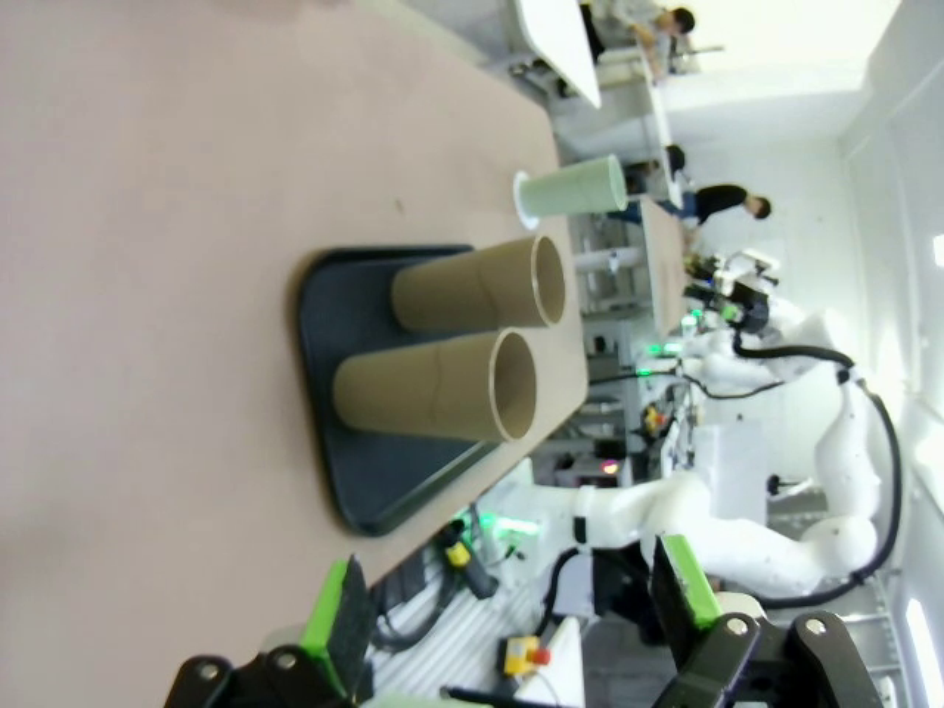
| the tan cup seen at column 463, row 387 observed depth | 372 mm |
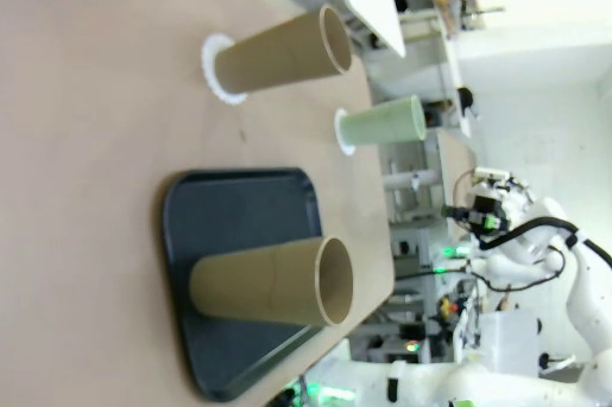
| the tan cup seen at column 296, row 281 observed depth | 372 mm |
